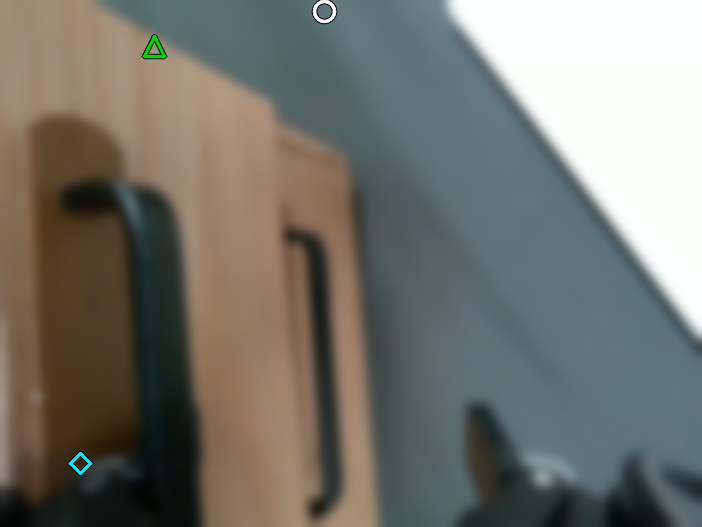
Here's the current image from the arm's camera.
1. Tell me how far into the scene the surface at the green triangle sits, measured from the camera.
Approximately 7.2 in.
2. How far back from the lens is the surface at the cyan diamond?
Approximately 5.1 in.
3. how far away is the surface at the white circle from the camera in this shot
Approximately 16.0 in.
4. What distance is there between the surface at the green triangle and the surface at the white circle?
Approximately 10.6 in.
